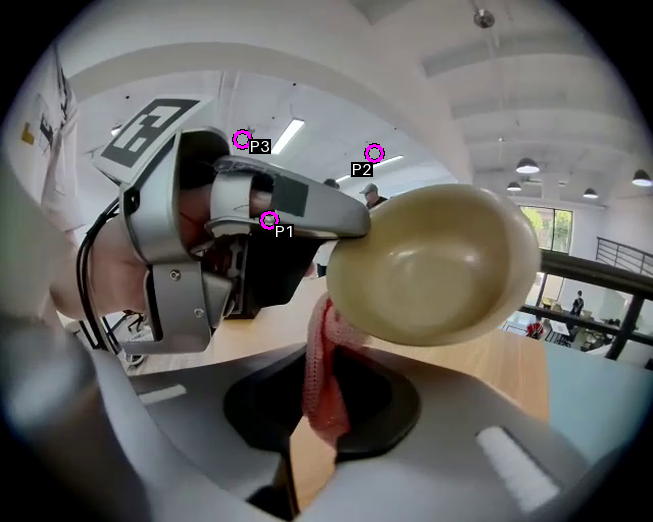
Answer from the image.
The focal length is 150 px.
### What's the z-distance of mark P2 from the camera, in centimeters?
456 centimetres.

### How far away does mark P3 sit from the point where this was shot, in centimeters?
303 centimetres.

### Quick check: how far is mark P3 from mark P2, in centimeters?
420 centimetres.

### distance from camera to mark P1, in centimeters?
9 centimetres.

